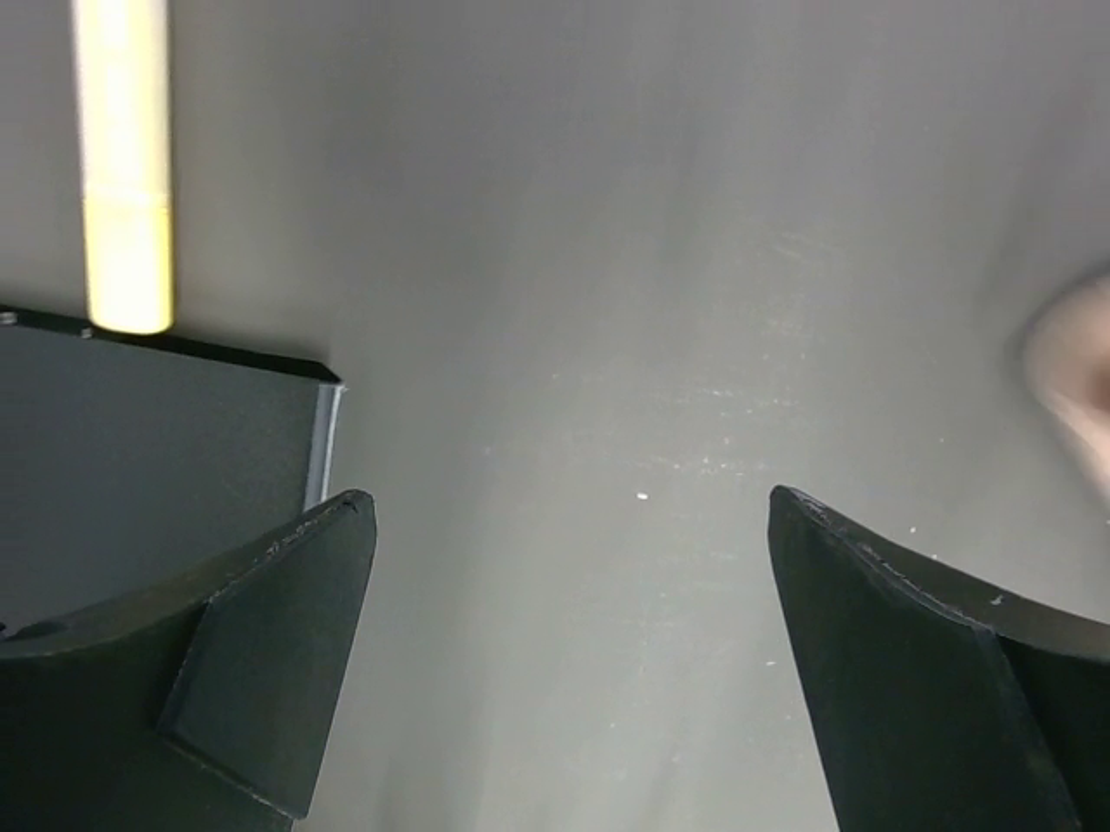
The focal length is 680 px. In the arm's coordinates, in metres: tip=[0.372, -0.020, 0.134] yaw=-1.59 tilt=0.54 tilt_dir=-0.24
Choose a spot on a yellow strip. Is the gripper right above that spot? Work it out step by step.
Yellow strip: pixel (122, 156)
Going straight down, the gripper lands at: (532, 366)
Error right in the image ≈ -0.123 m
Error up in the image ≈ 0.076 m
Image right, in the arm's axes = (cos(yaw), sin(yaw)) = (cos(-1.59), sin(-1.59)) = (-0.019, -1.000)
Image up, in the arm's axes = (-sin(yaw), cos(yaw)) = (1.000, -0.019)
Move = error right · image right + error up · image up = -0.123 · (-0.019, -1.000) + 0.076 · (1.000, -0.019) = (0.078, 0.122) m
New position = tip + move = (0.372, -0.020) + (0.078, 0.122) = (0.450, 0.102) m
Length of the move = √(0.078² + 0.122²) = 0.145 m
Lined up (within 0.02 m)? 0.145 ≥ 0.02, so no
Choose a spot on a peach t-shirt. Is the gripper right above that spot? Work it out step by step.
Peach t-shirt: pixel (1074, 371)
Going straight down, the gripper lands at: (532, 366)
Error right in the image ≈ 0.229 m
Error up in the image ≈ -0.012 m
Image right, in the arm's axes = (cos(yaw), sin(yaw)) = (cos(-1.59), sin(-1.59)) = (-0.019, -1.000)
Image up, in the arm's axes = (-sin(yaw), cos(yaw)) = (1.000, -0.019)
Move = error right · image right + error up · image up = 0.229 · (-0.019, -1.000) + (-0.012) · (1.000, -0.019) = (-0.016, -0.229) m
New position = tip + move = (0.372, -0.020) + (-0.016, -0.229) = (0.356, -0.249) m
Length of the move = √((-0.016)² + (-0.229)²) = 0.230 m
Lined up (within 0.02 m)? 0.230 ≥ 0.02, so no
